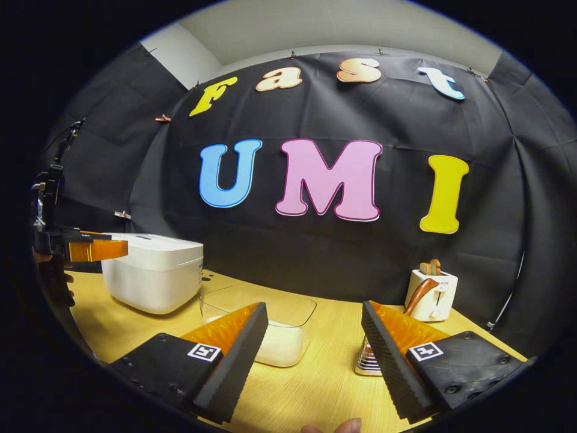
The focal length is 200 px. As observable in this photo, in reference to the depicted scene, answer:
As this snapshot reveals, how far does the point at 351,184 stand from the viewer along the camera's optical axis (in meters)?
0.620

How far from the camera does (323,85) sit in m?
0.675

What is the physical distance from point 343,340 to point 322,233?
1.363 ft

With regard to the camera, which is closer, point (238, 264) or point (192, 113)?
point (238, 264)

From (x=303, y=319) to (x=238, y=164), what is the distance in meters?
0.677

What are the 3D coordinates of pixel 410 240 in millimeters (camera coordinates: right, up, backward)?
(416, -92, -560)

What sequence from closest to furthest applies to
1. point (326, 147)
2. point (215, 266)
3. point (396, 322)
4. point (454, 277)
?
point (396, 322) → point (454, 277) → point (326, 147) → point (215, 266)

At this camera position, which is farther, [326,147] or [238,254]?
[238,254]

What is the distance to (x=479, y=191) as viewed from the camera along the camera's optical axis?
0.429 metres

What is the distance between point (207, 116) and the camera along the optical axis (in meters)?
0.839

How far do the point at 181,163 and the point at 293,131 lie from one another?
1.991 ft

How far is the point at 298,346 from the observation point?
0.264 m

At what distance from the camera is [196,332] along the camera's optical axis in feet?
0.288

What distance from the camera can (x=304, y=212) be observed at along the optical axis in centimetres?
67.8

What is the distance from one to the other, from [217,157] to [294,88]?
19.82 inches

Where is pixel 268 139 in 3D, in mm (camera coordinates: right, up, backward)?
(-88, 353, -720)

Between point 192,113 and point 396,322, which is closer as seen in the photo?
point 396,322

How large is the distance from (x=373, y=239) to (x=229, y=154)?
2.265ft

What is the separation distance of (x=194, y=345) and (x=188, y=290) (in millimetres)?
445

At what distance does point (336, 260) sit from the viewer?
0.655 meters

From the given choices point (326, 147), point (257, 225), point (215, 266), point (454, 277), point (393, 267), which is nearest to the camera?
point (454, 277)

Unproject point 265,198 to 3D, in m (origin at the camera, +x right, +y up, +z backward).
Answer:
(-0.086, 0.076, -0.722)

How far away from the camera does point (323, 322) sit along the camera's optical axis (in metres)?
0.456
